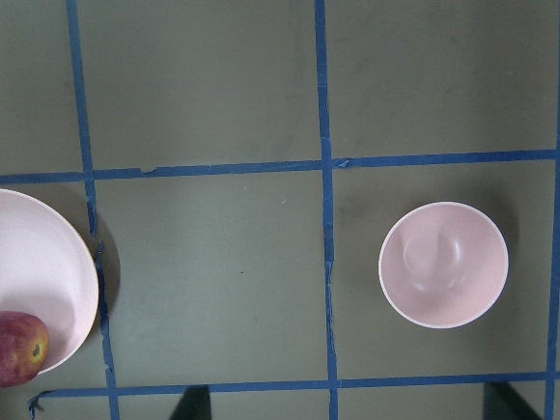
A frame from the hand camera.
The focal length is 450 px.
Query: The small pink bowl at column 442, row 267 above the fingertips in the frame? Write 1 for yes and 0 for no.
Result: 1
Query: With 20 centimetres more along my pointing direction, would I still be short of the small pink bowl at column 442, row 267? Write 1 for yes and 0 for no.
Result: 1
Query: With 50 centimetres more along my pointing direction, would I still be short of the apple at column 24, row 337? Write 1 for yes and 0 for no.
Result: 0
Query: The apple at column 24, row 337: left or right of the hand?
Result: Left
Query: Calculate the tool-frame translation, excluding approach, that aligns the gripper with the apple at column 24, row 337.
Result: Left 28.4 centimetres, down 6.7 centimetres
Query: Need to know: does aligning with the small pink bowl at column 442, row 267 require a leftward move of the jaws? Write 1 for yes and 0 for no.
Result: 0
